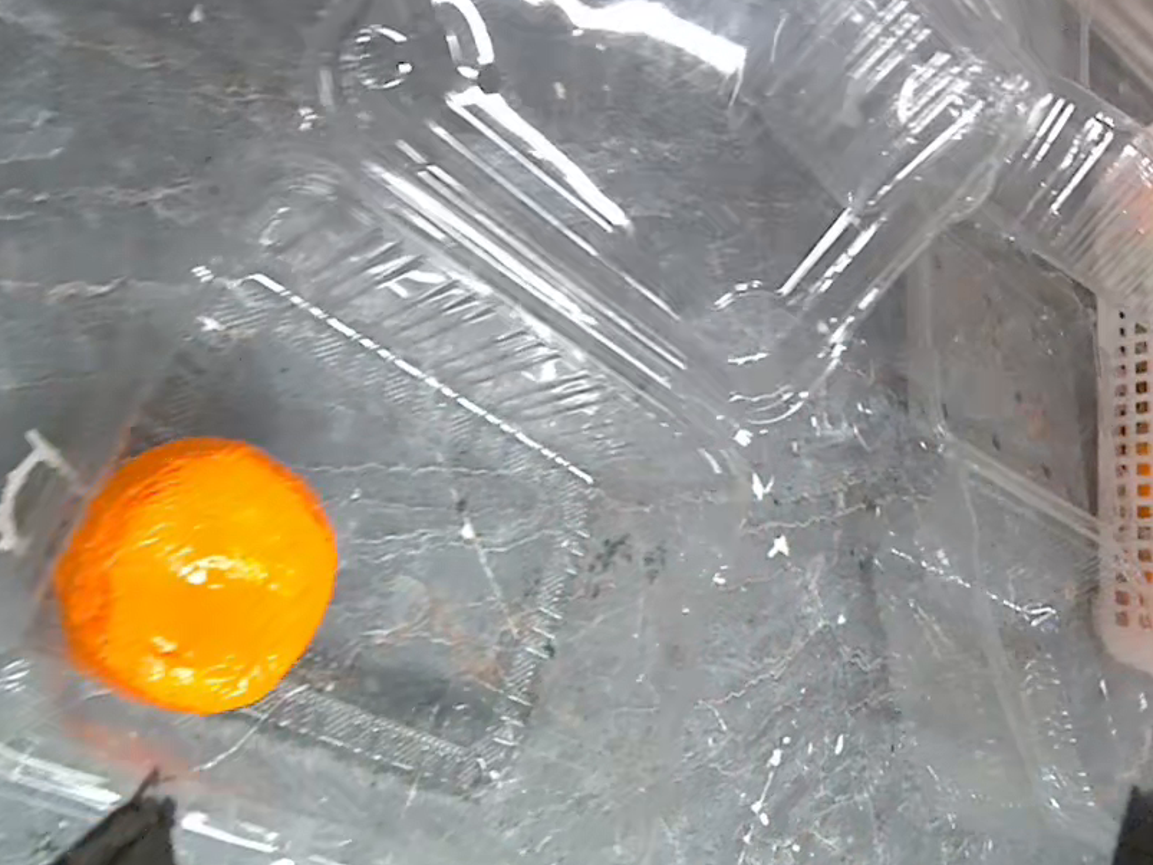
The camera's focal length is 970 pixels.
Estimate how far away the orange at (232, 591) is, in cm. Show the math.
True size ≈ 5.4 cm
Edge pixels: (82, 516), (315, 633)
Size in the image = √((315 − 82)² + (633 − 516)²) = 261 px
Depth = focal length × true size ÷ size in the image = 970 × 5.4 ÷ 261 = 20.1 cm
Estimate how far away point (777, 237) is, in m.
0.40
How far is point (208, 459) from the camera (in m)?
0.21
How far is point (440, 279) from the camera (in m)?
0.30
